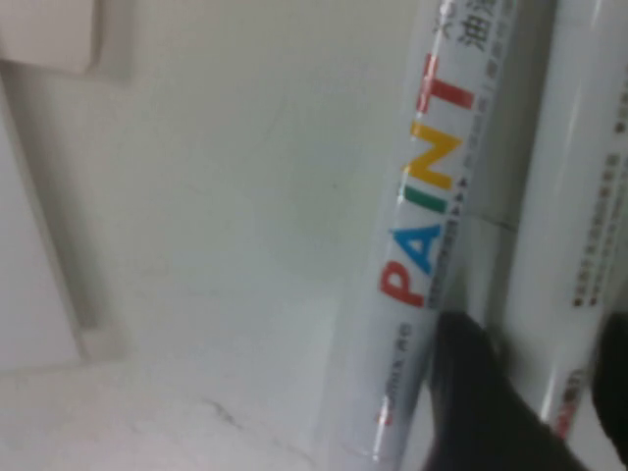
distance from camera to the point at (141, 289)? Answer in mm. A rough figure will do. Answer: 126 mm.
More than 57 mm between the camera and the pen at pixel (579, 236)? If it isn't there, say absent. Answer: yes
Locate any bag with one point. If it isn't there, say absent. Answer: absent
Camera-to-point at (188, 149) range? Answer in mm. A rough figure will do. Answer: It's roughly 115 mm from the lens.
